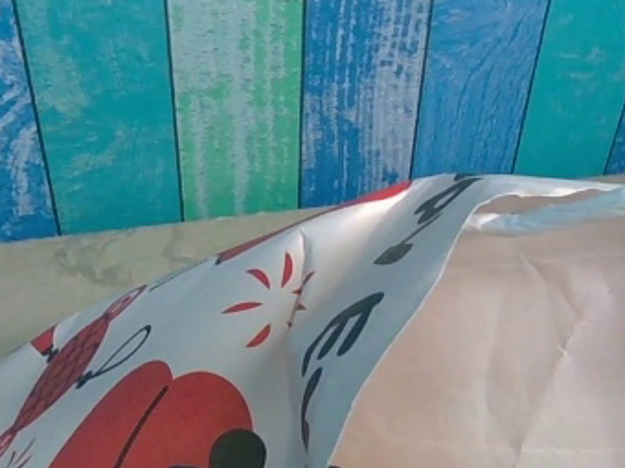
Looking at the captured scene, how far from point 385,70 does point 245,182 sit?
0.450ft

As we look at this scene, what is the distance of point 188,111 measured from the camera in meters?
0.525

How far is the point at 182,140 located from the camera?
536 millimetres

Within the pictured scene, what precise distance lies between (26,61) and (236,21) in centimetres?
14.2

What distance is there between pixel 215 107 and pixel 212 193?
2.85 inches

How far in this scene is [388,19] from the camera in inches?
20.65

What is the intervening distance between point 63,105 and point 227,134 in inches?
4.65

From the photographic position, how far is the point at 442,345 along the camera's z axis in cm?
15.6

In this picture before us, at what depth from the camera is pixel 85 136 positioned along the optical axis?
0.515 meters

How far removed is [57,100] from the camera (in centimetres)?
49.5

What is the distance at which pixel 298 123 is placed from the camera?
0.552 meters

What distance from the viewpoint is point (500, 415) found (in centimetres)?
16.0

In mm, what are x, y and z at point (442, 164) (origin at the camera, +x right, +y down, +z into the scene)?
(108, -58, 605)

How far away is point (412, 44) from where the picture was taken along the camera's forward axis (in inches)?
21.26

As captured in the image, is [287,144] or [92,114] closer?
[92,114]

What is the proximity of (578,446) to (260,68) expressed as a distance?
407 millimetres

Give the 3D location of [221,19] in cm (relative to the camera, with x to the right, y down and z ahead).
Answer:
(-6.2, -14.7, 49.4)

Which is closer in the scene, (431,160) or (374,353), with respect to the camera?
(374,353)

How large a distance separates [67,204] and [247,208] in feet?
0.455

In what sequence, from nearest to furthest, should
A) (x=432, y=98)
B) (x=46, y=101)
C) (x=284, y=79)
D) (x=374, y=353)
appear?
(x=374, y=353), (x=46, y=101), (x=284, y=79), (x=432, y=98)

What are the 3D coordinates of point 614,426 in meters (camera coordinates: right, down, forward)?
(0.068, 0.044, 0.161)

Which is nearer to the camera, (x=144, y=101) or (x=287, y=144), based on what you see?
(x=144, y=101)

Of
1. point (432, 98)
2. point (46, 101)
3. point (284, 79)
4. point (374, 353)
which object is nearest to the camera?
point (374, 353)
